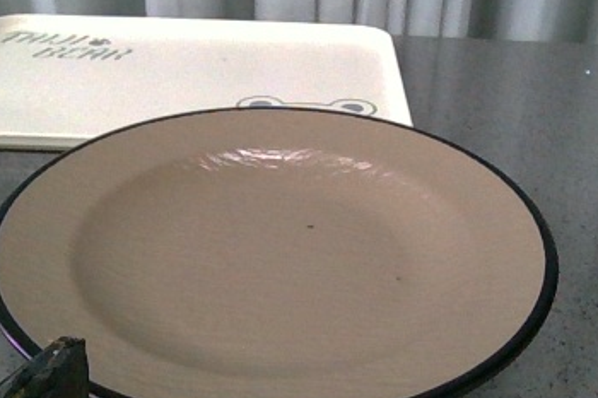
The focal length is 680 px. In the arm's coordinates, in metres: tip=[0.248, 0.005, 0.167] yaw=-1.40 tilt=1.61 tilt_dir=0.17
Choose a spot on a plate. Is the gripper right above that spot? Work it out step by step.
Plate: pixel (272, 270)
Where the gripper would land: below the picture
Offset right in the picture ≈ -0.020 m
Offset up in the picture ≈ 0.175 m
Picture right, in the arm's axes = (cos(yaw), sin(yaw)) = (cos(-1.40), sin(-1.40)) = (0.170, -0.985)
Picture up, in the arm's axes = (-sin(yaw), cos(yaw)) = (0.985, 0.170)
Move = offset right · picture right + offset up · picture up = -0.020 · (0.170, -0.985) + 0.175 · (0.985, 0.170) = (0.169, 0.049) m
Goal = tip + move = (0.248, 0.005) + (0.169, 0.049) = (0.417, 0.054) m
Length of the move = √(0.169² + 0.049²) = 0.176 m
Lined up (within 0.02 m)? 0.176 ≥ 0.02, so no
